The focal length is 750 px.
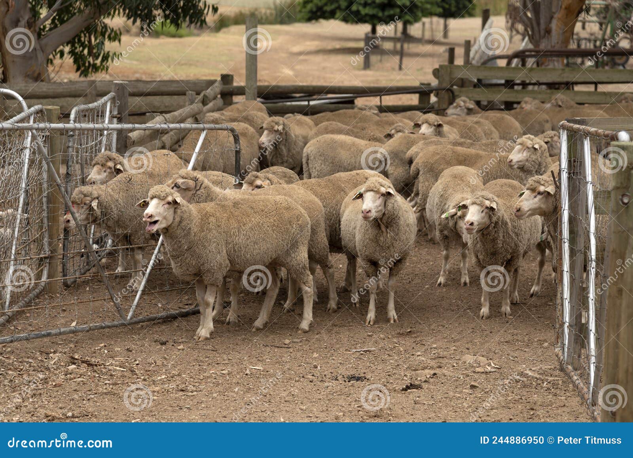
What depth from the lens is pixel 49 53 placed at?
50.2ft

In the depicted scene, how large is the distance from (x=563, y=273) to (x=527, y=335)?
156cm

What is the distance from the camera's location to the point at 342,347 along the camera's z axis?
6527 mm

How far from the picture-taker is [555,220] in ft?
22.9

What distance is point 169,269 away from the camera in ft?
29.5

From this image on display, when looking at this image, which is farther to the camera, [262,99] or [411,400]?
[262,99]

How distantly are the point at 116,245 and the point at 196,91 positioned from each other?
689 centimetres

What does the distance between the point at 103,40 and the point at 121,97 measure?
23.9ft

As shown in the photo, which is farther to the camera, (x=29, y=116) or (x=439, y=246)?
(x=439, y=246)

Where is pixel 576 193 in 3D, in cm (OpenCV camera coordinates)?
(180, -24, 521)

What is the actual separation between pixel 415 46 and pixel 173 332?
120ft

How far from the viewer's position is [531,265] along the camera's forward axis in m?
9.34

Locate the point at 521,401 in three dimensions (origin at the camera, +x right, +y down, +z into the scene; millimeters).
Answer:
(1383, 1161, 5086)

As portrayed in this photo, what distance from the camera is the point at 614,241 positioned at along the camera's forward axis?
3.72 metres

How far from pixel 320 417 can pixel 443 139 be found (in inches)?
261

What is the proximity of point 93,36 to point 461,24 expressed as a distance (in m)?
40.7

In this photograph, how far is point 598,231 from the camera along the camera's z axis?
4.94m

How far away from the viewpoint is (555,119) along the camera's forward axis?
46.8ft

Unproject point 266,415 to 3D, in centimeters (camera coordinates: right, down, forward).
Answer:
(-33, 122, 491)

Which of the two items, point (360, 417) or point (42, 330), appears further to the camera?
point (42, 330)

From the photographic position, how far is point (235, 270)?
7066 mm

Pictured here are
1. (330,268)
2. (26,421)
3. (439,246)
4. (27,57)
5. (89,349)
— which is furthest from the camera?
(27,57)

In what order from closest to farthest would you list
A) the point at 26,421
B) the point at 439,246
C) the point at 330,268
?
the point at 26,421 < the point at 330,268 < the point at 439,246
